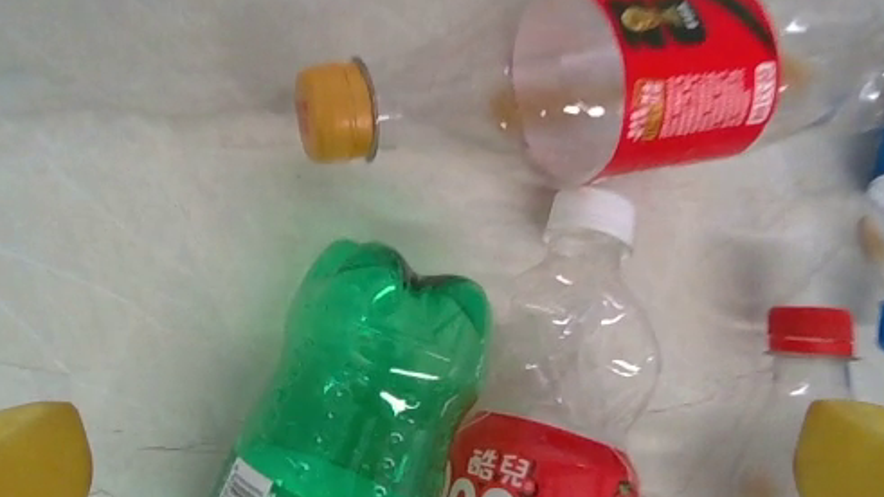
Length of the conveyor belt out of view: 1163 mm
Let's figure out how wide the yellow cap near (333, 110) is. [cm] Answer: 2.2 cm.
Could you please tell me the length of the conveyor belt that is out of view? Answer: The conveyor belt is 1163 mm long.
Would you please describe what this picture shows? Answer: Several empty plastic bottles are lying on a pale surface, with the yellow tips of a gripper visible at the lower left and right edges.
From the camera, how far is the yellow cap near (333, 110)? [cm] Answer: 20.3 cm.
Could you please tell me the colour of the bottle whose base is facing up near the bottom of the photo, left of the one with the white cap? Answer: That bottle is green.
